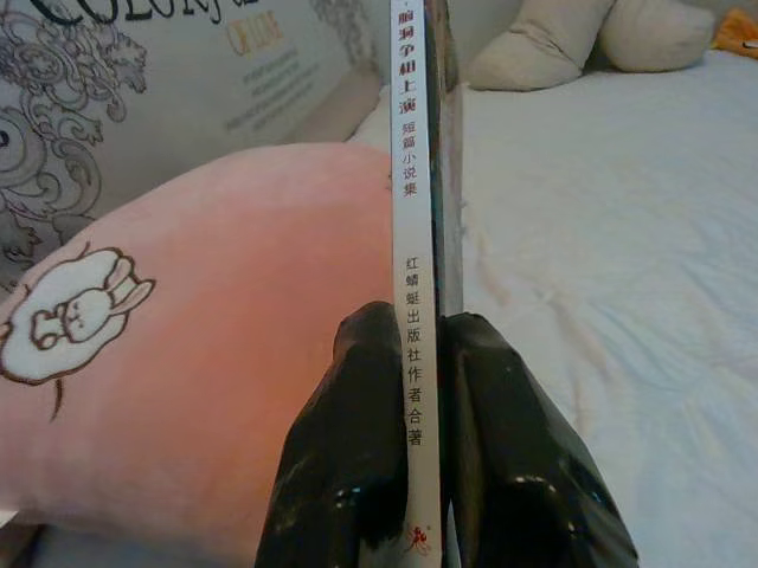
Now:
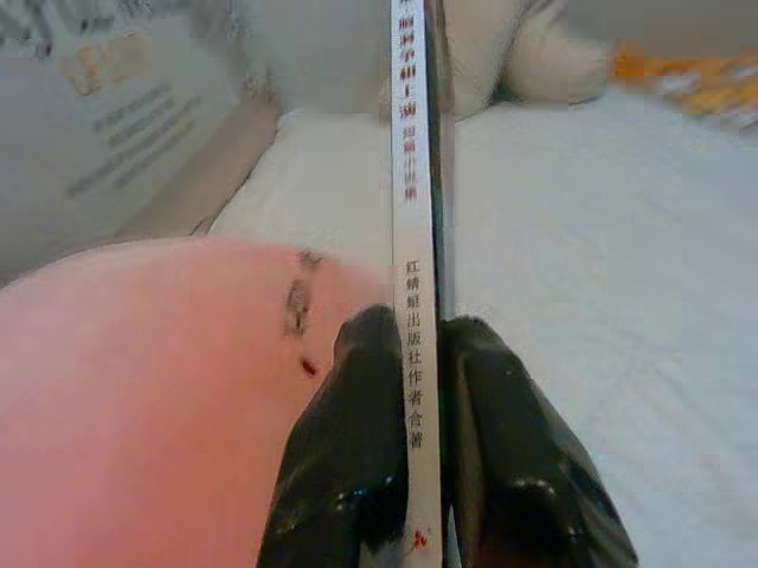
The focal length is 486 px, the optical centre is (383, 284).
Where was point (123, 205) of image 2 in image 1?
[260, 142]
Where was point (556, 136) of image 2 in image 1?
[642, 100]
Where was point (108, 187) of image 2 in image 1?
[250, 127]
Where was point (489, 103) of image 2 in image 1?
[584, 69]
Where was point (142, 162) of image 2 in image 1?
[274, 112]
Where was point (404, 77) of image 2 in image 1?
moved
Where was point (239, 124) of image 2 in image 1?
[348, 91]
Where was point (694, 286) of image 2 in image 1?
[743, 217]
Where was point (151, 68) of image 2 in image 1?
[283, 37]
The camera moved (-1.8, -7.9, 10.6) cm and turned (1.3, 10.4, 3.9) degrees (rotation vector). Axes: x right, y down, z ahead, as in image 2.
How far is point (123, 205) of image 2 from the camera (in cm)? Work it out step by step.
In image 1: (260, 142)
Lens distortion: small
With the camera's turn undone = (260, 142) rotated by (-1.3, -10.4, -3.9) degrees = (152, 157)
Parallax in y = 157 - 205 = -48 px
Pixels from centre = 157 - 284 = -127 px
Depth = (focal length × move down - pixels from centre × move ahead) / parallax = (486 × (-7.9) - (-127) × 10.6) / (-48) = (-3839.4 - (-1346.2)) / (-48) = -2493.2 / (-48) = 51.9 cm
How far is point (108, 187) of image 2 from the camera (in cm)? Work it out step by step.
In image 1: (250, 127)
Lens distortion: small
With the camera's turn undone = (250, 127) rotated by (-1.3, -10.4, -3.9) degrees = (139, 141)
Parallax in y = 141 - 187 = -46 px
Pixels from centre = 141 - 284 = -143 px
Depth = (focal length × move down - pixels from centre × move ahead) / parallax = (486 × (-7.9) - (-143) × 10.6) / (-46) = (-3839.4 - (-1515.8)) / (-46) = -2323.6 / (-46) = 50.5 cm
